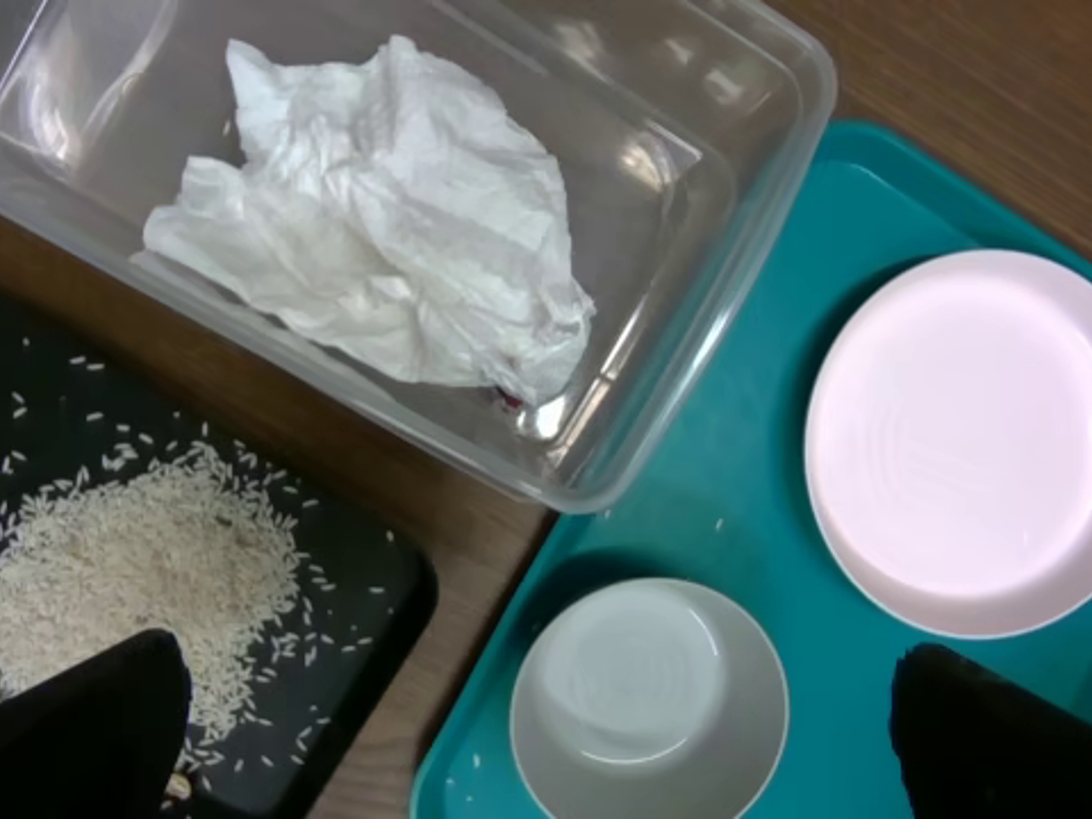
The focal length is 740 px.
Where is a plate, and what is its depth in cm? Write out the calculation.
Location: (983, 428)
Opposite edges: (986, 251), (986, 635)
Size in pixels = 635 - 251 = 384 px
Real size ≈ 19.1 cm
Distance from the camera = focal length * real size / size in pixels = 740 * 19.1 / 384 = 36.8 cm
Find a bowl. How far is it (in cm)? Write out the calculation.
Location: (649, 697)
Opposite edges: (513, 698), (786, 698)
Size in pixels = 786 - 513 = 273 px
Real size ≈ 12.2 cm
Distance from the camera = focal length * real size / size in pixels = 740 * 12.2 / 273 = 33.1 cm
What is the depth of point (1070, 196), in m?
0.38
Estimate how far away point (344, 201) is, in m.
0.29
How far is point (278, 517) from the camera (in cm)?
33.8
